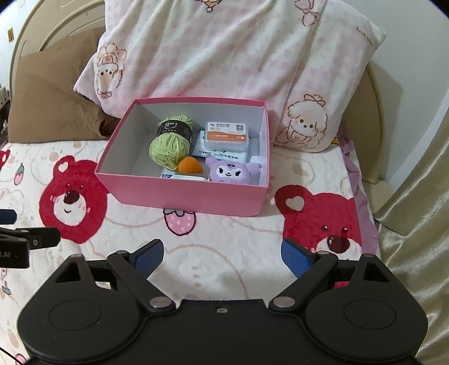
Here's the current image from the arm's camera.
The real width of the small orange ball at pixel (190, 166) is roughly 1.8 in.
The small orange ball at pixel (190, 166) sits 15.1 in from the camera.
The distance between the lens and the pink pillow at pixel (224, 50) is 13.3 in.
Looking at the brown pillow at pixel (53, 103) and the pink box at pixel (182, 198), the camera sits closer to the pink box.
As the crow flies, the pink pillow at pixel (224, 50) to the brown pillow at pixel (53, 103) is 19.7 in.
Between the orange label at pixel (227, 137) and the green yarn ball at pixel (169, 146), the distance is 4.4 in.
